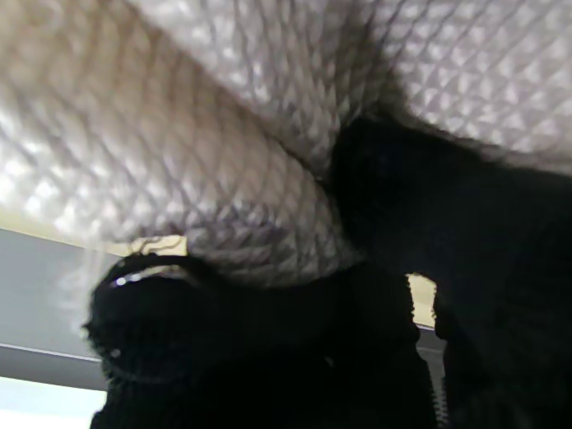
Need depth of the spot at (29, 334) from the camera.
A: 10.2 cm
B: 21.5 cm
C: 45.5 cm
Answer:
C
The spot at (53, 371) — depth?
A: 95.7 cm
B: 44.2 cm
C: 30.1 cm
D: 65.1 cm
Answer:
B
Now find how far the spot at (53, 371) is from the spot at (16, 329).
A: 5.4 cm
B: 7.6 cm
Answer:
A
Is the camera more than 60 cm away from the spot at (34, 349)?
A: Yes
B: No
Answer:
B
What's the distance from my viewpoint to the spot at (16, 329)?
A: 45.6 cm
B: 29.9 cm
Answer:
A
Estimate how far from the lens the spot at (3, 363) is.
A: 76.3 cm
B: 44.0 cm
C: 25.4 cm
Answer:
B
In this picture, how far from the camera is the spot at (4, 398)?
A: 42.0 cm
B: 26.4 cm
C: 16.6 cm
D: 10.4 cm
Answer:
A
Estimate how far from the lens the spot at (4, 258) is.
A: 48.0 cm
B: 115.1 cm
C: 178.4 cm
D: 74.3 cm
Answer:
A
